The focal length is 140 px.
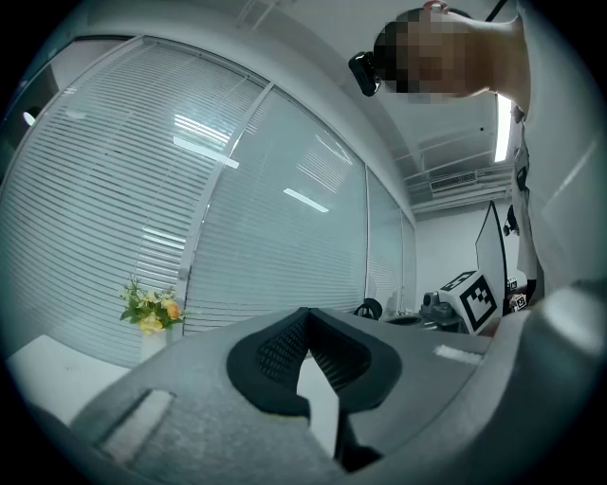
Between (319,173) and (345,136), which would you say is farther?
(345,136)

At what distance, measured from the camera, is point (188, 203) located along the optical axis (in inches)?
16.12

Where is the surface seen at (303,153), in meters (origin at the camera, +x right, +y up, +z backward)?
(-0.007, 0.538, -0.802)

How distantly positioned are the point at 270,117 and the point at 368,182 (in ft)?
3.502

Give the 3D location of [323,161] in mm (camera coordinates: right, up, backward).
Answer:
(138, 556, -918)

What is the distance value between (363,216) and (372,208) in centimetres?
21.9

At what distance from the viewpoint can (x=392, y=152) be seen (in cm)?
220.3

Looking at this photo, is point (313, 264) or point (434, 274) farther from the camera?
point (434, 274)

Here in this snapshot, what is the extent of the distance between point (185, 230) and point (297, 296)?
1.758ft

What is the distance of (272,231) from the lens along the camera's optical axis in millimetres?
618

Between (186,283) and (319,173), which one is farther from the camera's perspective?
(319,173)

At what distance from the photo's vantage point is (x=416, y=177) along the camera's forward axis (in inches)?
94.59

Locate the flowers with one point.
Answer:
[148, 308]

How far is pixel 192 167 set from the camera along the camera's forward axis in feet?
1.380

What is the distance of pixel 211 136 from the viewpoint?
0.469 meters

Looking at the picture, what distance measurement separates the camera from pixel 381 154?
5.917 feet

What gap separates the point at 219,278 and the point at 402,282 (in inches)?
82.02

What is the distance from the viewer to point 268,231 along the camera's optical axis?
608 millimetres
